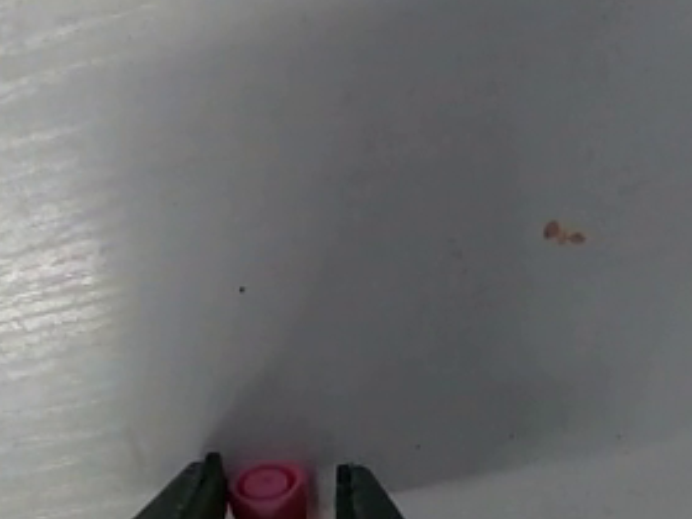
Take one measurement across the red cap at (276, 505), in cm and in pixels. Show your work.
Real size ≈ 1.2 cm
Opposite edges: (231, 505), (307, 505)
Apparent size = 307 - 231 = 76 px
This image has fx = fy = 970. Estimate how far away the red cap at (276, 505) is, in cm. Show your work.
Distance = focal length · real size / apparent size = 970 · 1.2 / 76 = 15.3 cm
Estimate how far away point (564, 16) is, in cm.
11.9
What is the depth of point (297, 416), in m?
0.15
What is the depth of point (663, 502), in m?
0.16
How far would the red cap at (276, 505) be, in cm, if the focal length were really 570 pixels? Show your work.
Distance = focal length · real size / apparent size = 570 · 1.2 / 76 = 9.0 cm
